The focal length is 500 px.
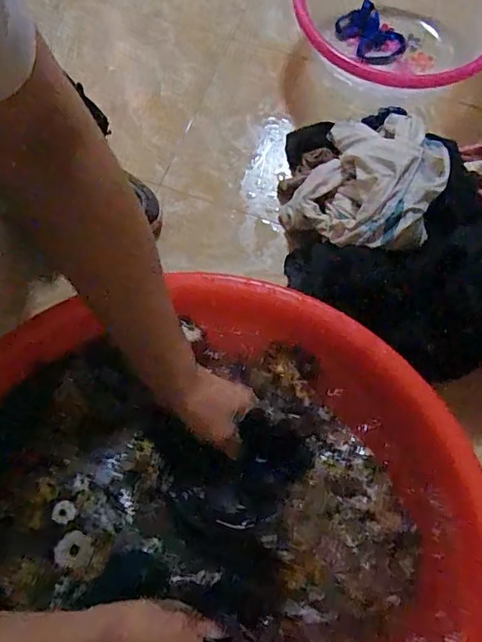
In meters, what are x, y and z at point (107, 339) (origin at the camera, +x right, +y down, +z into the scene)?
(-0.129, 0.017, 0.492)

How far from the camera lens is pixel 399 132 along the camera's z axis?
598 millimetres

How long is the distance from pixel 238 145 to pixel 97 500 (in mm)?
532

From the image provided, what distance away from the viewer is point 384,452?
18.63 inches

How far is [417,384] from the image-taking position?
46.1 centimetres

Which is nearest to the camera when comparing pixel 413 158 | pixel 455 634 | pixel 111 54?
pixel 455 634

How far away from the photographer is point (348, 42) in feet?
2.648

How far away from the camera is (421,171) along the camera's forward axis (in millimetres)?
567

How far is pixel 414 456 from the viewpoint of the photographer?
1.527 ft

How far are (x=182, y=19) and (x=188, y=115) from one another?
24.3 centimetres

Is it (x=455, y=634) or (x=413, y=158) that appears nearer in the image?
(x=455, y=634)

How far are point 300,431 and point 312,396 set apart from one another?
0.035 meters

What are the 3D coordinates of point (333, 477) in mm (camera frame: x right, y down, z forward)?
(87, 145, 479)

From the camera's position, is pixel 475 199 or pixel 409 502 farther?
pixel 475 199

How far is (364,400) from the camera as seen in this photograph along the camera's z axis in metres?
0.482

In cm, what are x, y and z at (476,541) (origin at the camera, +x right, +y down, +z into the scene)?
(20.2, 18.8, 43.8)

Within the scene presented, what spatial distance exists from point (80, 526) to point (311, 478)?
8.11 inches

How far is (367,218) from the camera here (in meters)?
0.557

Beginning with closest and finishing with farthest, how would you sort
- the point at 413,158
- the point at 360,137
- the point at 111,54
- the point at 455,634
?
the point at 455,634, the point at 413,158, the point at 360,137, the point at 111,54

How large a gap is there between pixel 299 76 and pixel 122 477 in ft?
2.236

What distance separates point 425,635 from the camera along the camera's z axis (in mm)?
435

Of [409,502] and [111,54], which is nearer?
[409,502]

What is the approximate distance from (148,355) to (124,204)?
0.166m
